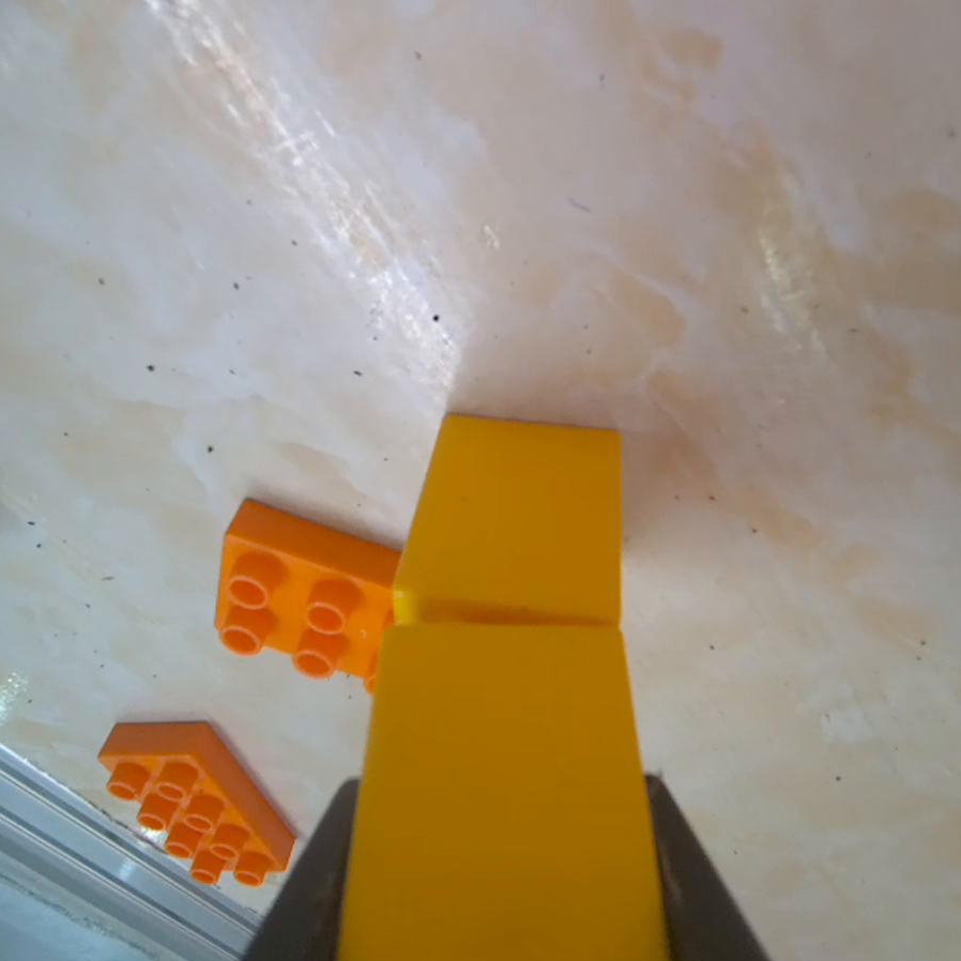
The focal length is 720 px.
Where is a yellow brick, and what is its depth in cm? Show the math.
Location: (512, 553)
Opposite edges: (414, 519), (620, 522)
Apparent span = sqrt((620 - 414)^2 + (522 - 519)^2) = 206 px
Actual span ≈ 3.2 cm
Depth = focal length * actual span / apparent span = 720 * 3.2 / 206 = 11.2 cm
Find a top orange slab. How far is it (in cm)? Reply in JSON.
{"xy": [305, 589], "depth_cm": 14.9}
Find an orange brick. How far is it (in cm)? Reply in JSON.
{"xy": [169, 763], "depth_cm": 20.2}
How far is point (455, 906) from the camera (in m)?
0.070
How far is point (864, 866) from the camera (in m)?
0.202
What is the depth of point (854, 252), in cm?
10.6
